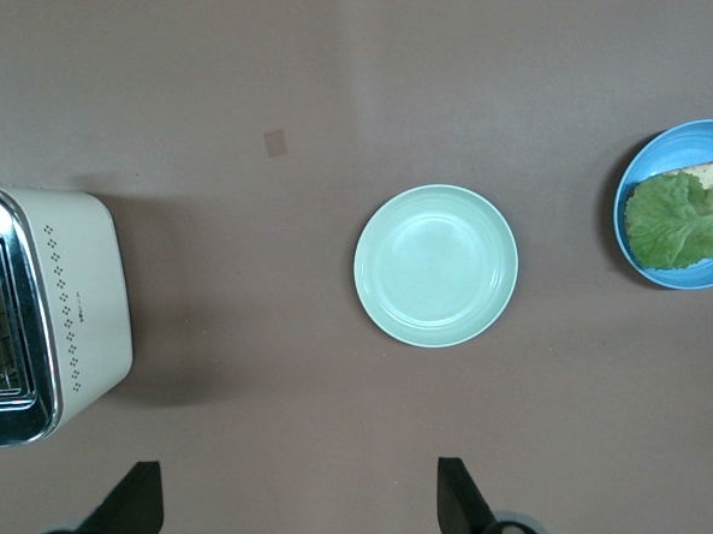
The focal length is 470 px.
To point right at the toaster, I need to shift 10.2in to the left and 0.6in up.
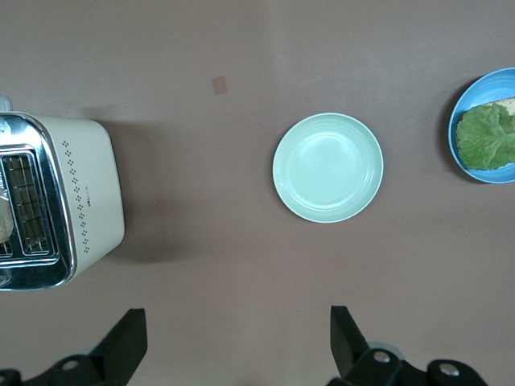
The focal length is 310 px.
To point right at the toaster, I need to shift 10.3in to the left and 0.5in up.
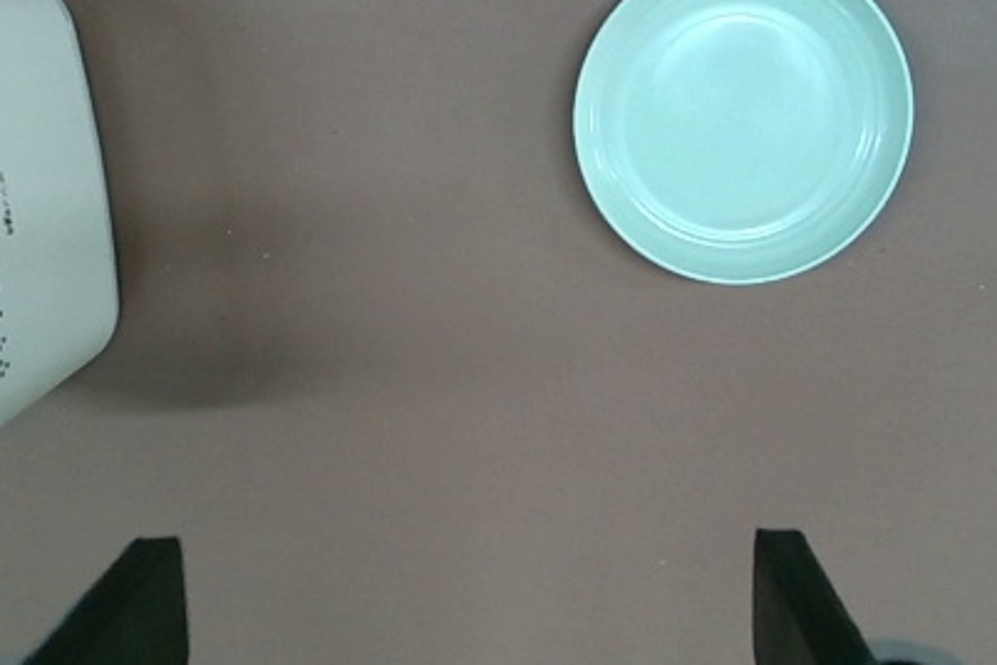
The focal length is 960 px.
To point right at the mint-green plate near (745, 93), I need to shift 5.3in to the right and 3.3in up.
